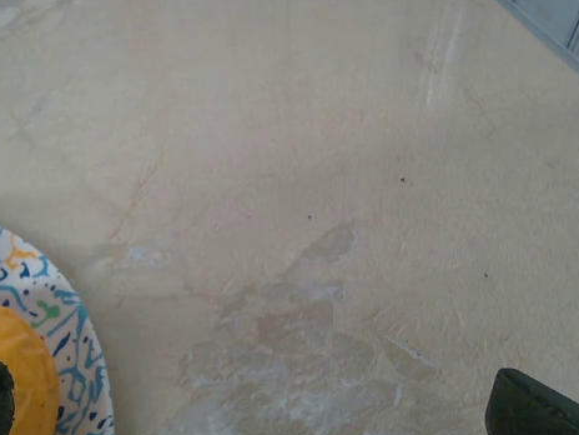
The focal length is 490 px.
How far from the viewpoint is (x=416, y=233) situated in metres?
0.21

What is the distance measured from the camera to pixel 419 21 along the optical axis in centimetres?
31.5

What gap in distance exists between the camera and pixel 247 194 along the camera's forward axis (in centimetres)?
22.2

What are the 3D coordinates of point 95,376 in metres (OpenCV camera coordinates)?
(-0.063, 0.052, 0.153)

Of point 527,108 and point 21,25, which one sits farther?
point 21,25

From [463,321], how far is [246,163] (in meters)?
0.12

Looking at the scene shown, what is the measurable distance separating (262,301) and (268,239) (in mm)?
30

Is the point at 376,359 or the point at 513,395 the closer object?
the point at 513,395

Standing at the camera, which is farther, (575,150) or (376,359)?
(575,150)

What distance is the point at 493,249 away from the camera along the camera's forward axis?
0.657 ft

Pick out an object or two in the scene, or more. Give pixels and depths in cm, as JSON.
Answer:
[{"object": "plate", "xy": [80, 343], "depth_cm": 16.1}]

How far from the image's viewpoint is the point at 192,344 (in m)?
0.17

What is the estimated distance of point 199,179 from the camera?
0.23 m

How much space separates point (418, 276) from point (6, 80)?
0.26 meters

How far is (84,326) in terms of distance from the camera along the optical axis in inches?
6.48

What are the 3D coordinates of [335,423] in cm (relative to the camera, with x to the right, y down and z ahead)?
(1.4, 6.5, 15.7)

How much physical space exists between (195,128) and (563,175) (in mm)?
173

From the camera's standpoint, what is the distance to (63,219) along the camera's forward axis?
0.21 metres
